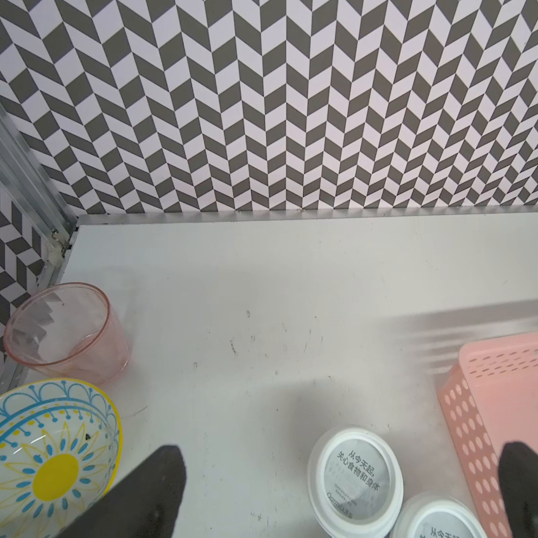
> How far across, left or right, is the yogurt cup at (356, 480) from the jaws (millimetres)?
28mm to the right
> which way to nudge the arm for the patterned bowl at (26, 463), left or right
Left
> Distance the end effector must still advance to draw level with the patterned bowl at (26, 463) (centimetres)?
10.7cm
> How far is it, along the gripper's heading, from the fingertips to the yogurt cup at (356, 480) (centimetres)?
8.8cm
